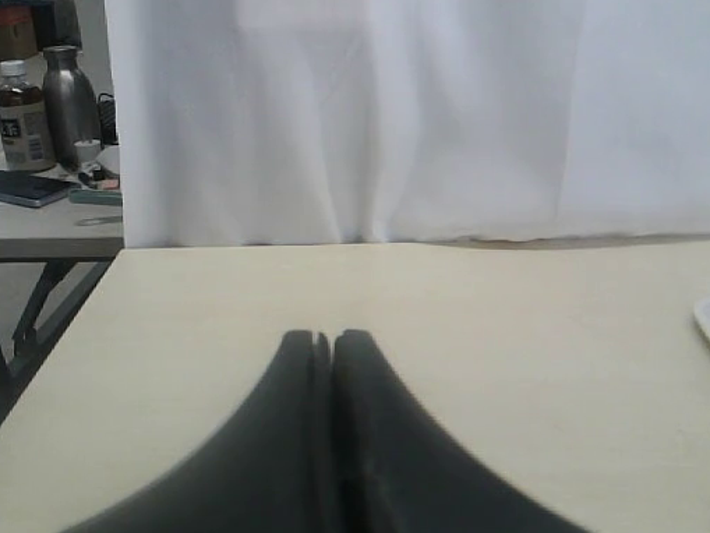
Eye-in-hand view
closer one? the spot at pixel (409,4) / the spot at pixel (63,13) spot at pixel (409,4)
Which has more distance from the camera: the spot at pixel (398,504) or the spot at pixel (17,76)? spot at pixel (17,76)
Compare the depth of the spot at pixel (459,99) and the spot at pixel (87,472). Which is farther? spot at pixel (459,99)
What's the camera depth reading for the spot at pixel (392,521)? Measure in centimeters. 6.3
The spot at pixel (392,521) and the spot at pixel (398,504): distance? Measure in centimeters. 0.4
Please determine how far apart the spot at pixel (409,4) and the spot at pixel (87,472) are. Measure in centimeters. 44.2
